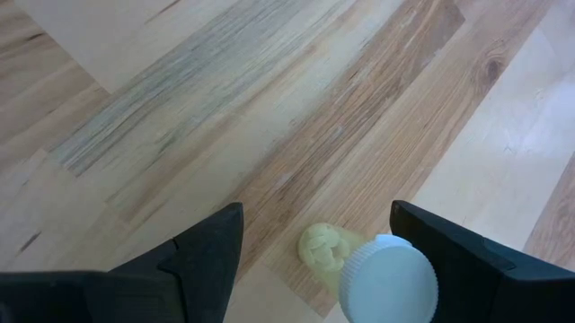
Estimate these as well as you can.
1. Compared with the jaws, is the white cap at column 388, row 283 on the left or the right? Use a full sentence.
Relative to my fingers, the white cap at column 388, row 283 is on my right.
